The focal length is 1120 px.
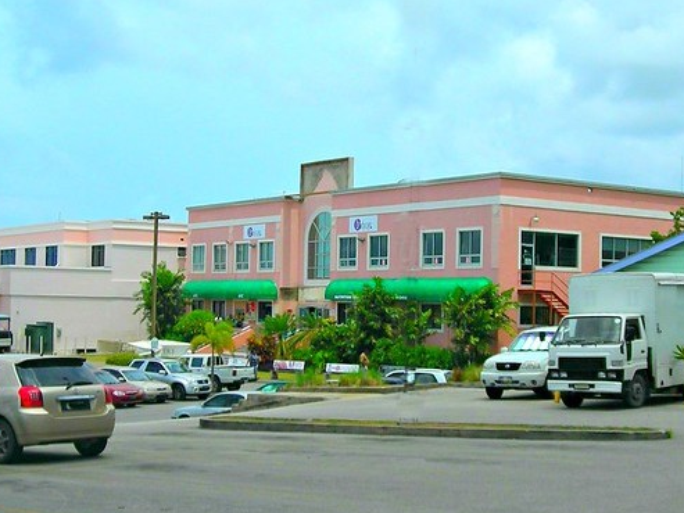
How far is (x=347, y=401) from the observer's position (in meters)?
30.2

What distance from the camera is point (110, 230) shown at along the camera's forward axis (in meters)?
80.1

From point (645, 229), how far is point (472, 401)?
27713 mm

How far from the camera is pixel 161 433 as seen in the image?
2440cm

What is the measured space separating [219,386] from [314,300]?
14778mm

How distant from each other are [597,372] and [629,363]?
0.79 m

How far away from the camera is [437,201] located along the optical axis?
53.9 metres

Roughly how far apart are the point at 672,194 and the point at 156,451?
41636mm

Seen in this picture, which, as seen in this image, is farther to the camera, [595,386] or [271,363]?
[271,363]

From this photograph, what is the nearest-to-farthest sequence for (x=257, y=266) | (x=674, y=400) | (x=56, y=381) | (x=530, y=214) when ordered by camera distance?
(x=56, y=381), (x=674, y=400), (x=530, y=214), (x=257, y=266)

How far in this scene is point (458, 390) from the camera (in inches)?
1347

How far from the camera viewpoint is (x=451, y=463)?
15.9m

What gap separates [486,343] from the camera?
49871 mm

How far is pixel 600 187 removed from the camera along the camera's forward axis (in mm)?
52606

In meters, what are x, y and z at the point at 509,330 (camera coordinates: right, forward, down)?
(7.50, 49.87, 3.32)

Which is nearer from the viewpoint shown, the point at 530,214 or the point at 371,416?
the point at 371,416

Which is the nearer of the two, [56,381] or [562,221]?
[56,381]

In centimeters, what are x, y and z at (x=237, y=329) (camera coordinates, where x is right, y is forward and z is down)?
(-599, 6521, 420)

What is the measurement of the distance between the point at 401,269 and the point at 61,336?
29.1 meters

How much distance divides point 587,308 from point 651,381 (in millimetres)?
2284

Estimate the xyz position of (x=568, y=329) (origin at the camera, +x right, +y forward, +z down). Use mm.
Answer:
(5312, 26133, 1713)

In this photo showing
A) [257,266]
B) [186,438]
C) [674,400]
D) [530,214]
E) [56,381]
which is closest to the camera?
[56,381]

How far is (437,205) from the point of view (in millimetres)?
53908
